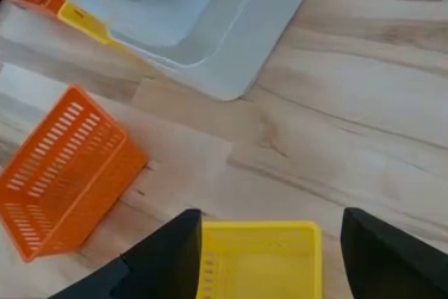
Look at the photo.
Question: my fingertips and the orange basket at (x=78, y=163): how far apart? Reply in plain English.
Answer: My estimate: 39.4 cm.

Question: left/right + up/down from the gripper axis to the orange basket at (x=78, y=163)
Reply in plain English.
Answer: Move 19.5 cm to the left and 10.5 cm down.

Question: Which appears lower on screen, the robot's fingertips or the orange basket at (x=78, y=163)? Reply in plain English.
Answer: In the photo, the robot's fingertips appear lower than the orange basket at (x=78, y=163).

